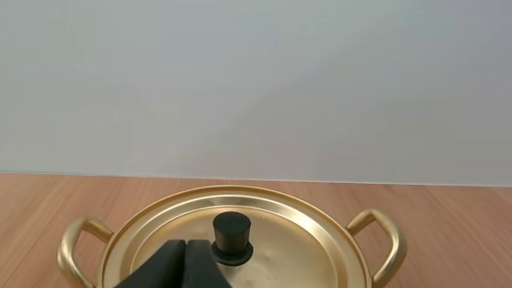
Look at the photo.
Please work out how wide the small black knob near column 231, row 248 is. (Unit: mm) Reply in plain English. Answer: Best guess: 20 mm.
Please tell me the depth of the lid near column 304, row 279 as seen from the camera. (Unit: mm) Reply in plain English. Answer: I'd say 218 mm.
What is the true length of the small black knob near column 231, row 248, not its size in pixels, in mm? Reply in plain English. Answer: 33 mm or so.
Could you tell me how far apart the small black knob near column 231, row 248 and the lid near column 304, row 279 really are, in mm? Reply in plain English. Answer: 49 mm
